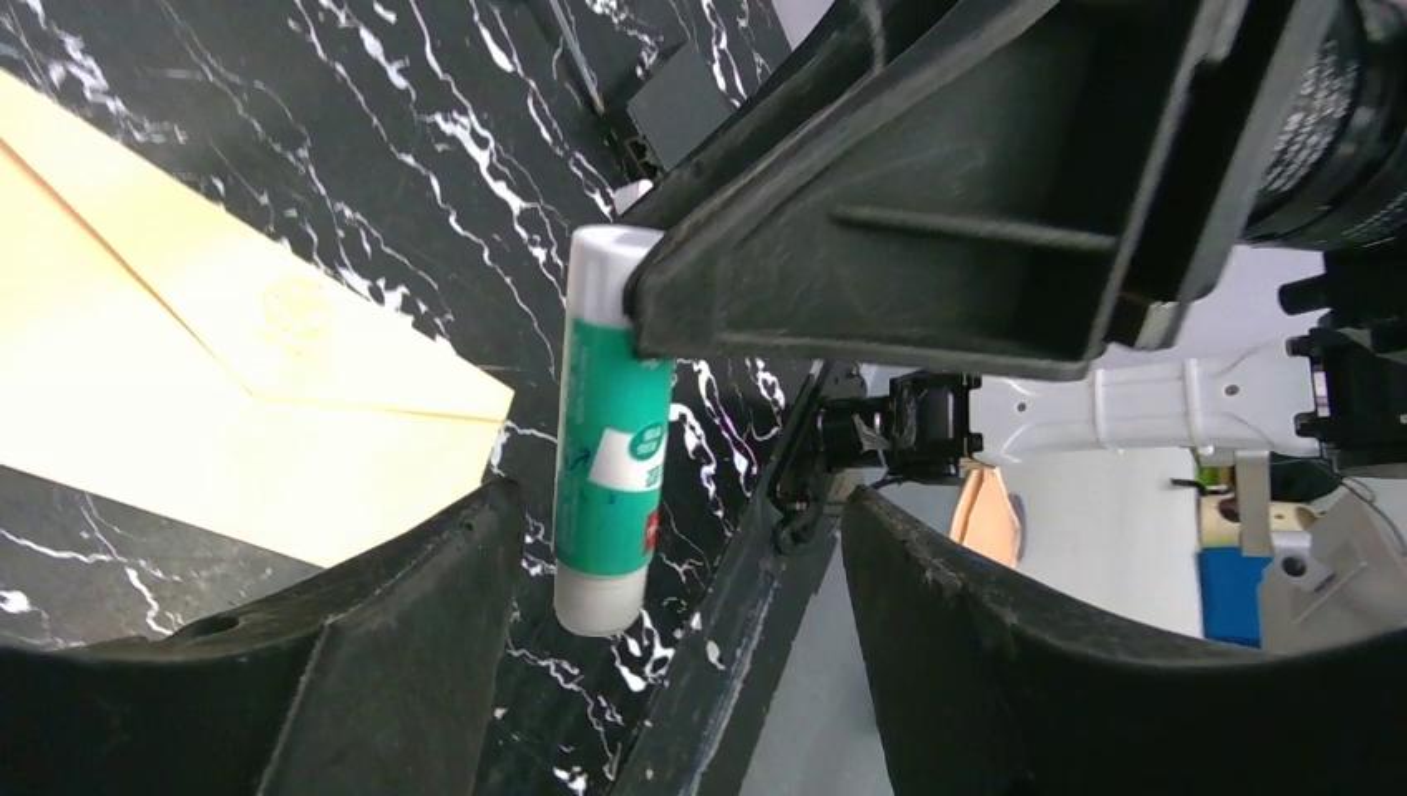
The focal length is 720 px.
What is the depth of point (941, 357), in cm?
12.2
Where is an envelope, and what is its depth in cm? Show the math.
Pixel: (221, 393)
Opposite edges: (104, 496), (265, 237)
Size in the image = sqrt((265 - 104)^2 + (496 - 237)^2) = 305 px
True size: about 10.9 cm
Depth = focal length * true size / size in the image = 720 * 10.9 / 305 = 25.7 cm
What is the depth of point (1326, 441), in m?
0.392
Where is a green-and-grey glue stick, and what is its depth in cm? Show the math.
Pixel: (613, 423)
Opposite edges: (601, 635), (626, 228)
Size in the image = sqrt((626 - 601)^2 + (635 - 228)^2) = 408 px
True size: about 7.2 cm
Depth = focal length * true size / size in the image = 720 * 7.2 / 408 = 12.7 cm
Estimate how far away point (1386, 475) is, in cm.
39.9
